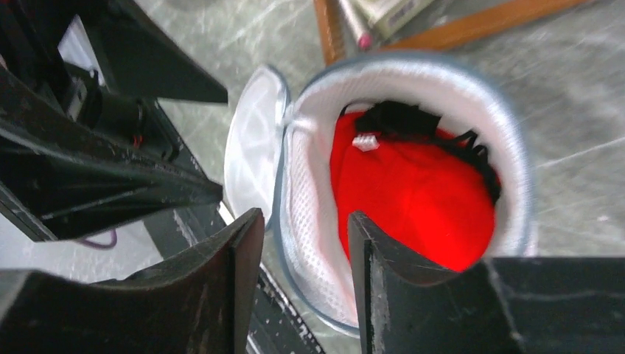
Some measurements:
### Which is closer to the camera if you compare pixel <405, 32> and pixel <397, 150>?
Pixel <397, 150> is closer.

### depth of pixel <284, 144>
23.8 cm from the camera.

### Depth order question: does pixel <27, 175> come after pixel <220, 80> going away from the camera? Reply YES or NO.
NO.

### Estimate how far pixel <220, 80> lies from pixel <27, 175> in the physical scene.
About 30.8 cm, straight-line.

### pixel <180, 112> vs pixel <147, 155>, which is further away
Pixel <180, 112> is more distant.

